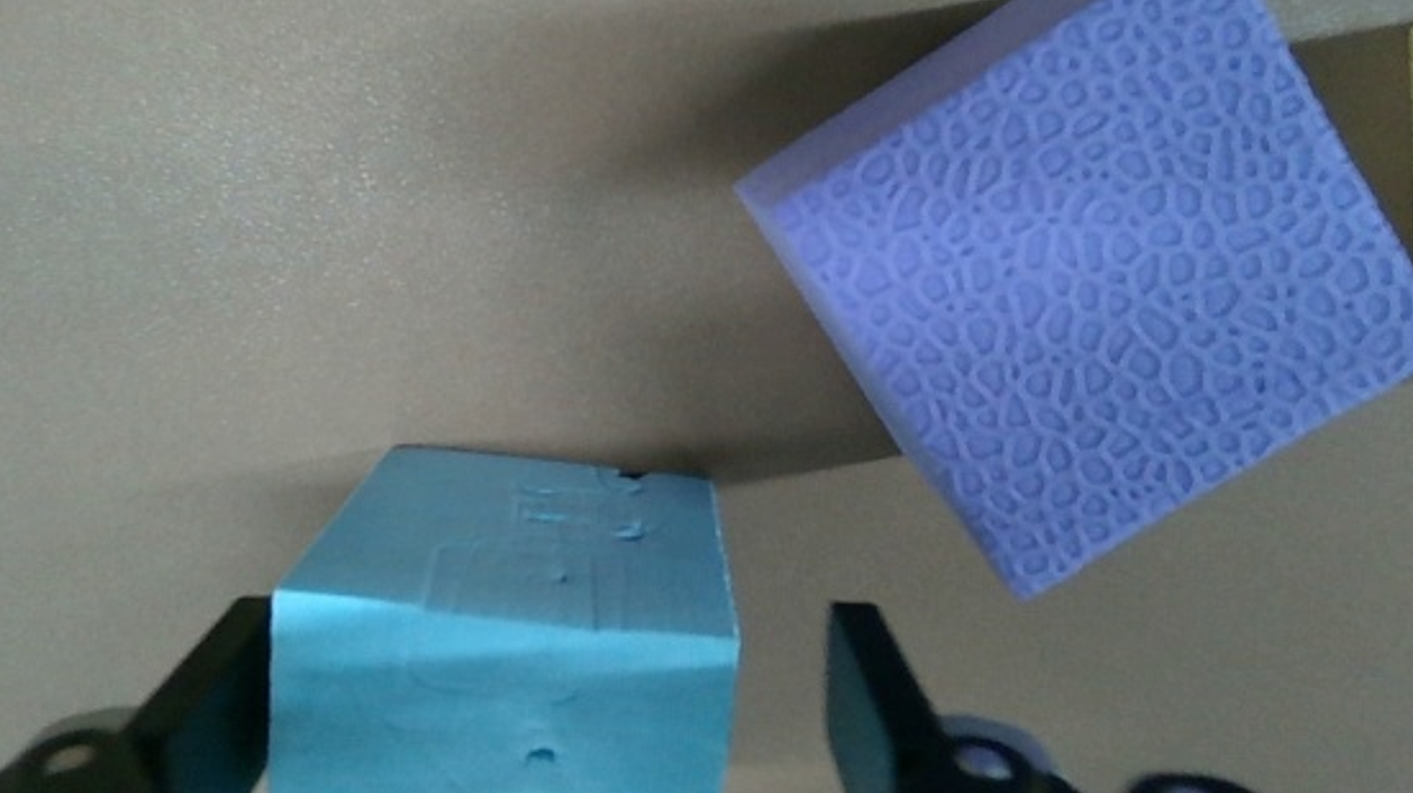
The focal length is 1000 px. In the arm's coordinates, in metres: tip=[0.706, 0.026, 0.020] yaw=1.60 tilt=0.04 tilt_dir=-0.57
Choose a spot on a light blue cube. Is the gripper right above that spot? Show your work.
Light blue cube: pixel (509, 691)
Going straight down, the gripper lands at: (556, 664)
Gap right in the picture ≈ -0.004 m
Gap up in the picture ≈ 0.014 m, after correcting for the viewing angle (in raw pixels, the point is below the landing spot)
Picture right, in the arm's axes = (cos(yaw), sin(yaw)) = (cos(1.60), sin(1.60)) = (-0.029, 1.000)
Picture up, in the arm's axes = (-sin(yaw), cos(yaw)) = (-1.000, -0.029)
Move = gap right × picture right + gap up × picture up = -0.004 × (-0.029, 1.000) + 0.014 × (-1.000, -0.029) = (-0.014, -0.004) m
Goal = tip + move = (0.706, 0.026) + (-0.014, -0.004) = (0.692, 0.022) m
Length of the move = √((-0.014)² + (-0.004)²) = 0.015 m
Lined up (within 0.02 m)? 0.015 < 0.02, so yes
